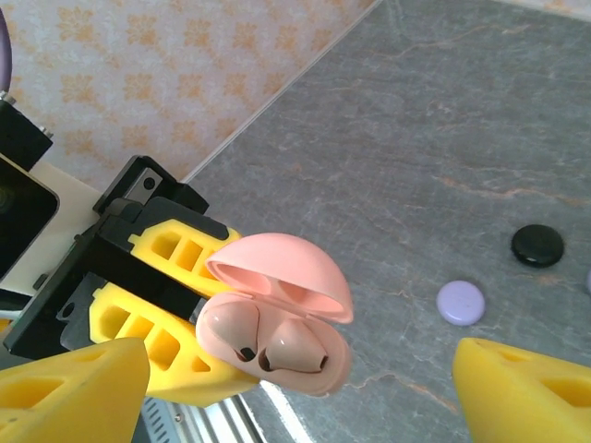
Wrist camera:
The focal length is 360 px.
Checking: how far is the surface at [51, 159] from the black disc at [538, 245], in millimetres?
740 mm.
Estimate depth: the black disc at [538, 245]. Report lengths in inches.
15.1 in.
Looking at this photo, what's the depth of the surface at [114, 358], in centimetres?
7.8 cm.
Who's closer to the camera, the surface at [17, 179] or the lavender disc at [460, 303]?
The surface at [17, 179].
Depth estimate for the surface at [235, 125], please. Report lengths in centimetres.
79.6 cm.
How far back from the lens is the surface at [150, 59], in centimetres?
62.2 cm.
